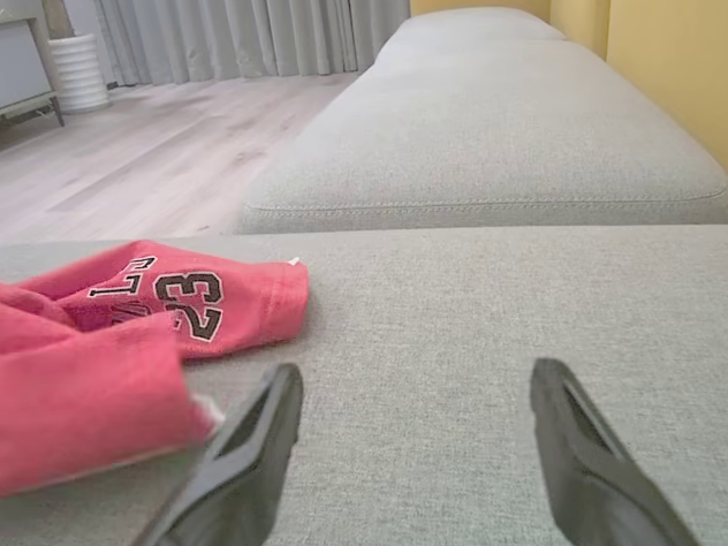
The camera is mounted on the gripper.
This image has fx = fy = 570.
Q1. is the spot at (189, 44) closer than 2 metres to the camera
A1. No.

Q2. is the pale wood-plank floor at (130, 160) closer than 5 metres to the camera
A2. Yes.

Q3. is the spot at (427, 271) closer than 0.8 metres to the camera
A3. Yes.

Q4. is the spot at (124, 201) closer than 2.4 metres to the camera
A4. Yes.

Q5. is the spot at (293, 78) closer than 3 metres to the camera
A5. No.

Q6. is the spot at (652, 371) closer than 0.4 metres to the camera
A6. Yes.

